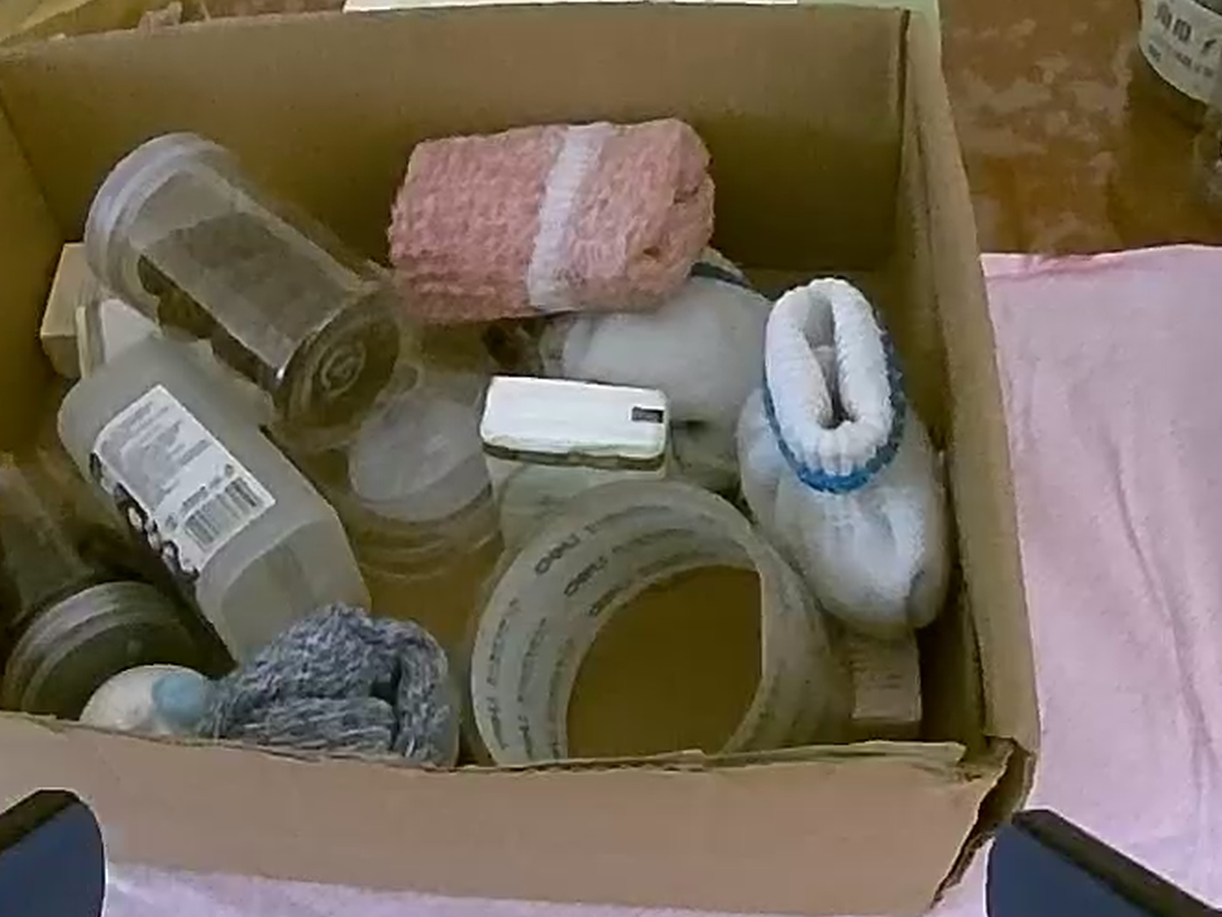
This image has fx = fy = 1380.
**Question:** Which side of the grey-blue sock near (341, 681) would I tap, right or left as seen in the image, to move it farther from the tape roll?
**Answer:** Right

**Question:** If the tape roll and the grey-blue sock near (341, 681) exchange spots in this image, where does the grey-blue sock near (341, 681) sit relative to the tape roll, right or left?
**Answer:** Right

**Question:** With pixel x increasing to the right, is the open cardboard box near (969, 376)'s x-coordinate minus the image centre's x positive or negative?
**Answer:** Positive

